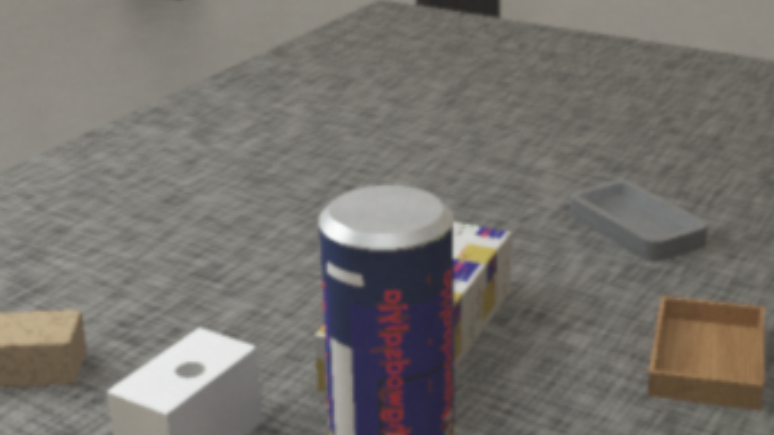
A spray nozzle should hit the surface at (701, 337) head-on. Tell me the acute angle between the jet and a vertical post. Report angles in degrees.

Approx. 0 degrees

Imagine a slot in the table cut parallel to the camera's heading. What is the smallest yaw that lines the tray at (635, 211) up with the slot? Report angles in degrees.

Approx. 29 degrees

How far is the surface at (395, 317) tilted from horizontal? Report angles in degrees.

Approx. 90 degrees

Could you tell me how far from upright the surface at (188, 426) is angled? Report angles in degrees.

Approx. 0 degrees

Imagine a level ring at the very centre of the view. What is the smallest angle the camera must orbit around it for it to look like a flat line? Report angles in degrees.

Approx. 26 degrees

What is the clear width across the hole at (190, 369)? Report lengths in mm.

Approx. 14 millimeters

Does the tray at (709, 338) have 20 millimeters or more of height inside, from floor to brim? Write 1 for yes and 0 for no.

0

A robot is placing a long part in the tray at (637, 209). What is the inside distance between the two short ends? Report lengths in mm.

Approx. 72 millimeters

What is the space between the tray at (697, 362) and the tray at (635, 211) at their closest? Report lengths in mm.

Approx. 65 millimeters

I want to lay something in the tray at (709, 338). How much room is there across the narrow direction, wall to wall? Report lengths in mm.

Approx. 48 millimeters

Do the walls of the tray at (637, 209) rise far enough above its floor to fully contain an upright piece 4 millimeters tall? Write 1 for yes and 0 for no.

1

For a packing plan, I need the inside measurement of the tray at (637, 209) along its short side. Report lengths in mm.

Approx. 36 millimeters

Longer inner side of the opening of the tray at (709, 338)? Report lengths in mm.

Approx. 72 millimeters

